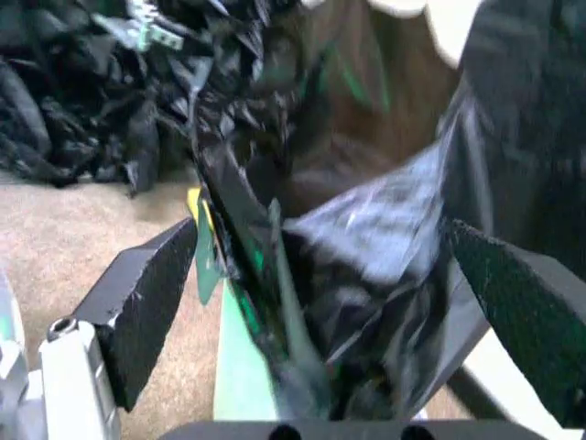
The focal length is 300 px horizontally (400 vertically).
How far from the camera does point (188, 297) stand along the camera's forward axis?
20.92 inches

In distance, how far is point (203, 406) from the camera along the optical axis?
1.361 ft

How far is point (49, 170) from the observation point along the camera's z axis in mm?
626

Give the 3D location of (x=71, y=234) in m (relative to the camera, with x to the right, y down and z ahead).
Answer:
(-0.404, 0.019, 0.555)

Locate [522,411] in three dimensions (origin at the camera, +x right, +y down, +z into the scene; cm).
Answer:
(35.8, 21.7, 44.8)

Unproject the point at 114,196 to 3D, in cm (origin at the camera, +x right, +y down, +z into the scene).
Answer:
(-38.6, -4.1, 66.4)

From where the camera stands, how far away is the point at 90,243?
556mm

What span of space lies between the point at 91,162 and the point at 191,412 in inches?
20.07

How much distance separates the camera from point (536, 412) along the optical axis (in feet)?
1.435

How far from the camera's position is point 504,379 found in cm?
46.7

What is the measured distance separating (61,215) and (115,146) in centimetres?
17.2

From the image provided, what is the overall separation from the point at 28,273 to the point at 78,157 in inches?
10.09

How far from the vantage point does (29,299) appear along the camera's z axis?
45.4 centimetres

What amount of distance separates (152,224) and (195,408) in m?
0.340

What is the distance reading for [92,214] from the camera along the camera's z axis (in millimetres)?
606

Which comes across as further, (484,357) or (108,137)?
(108,137)

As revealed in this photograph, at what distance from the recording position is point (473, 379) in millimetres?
500

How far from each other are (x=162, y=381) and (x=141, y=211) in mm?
335

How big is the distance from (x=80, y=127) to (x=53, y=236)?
9.07 inches
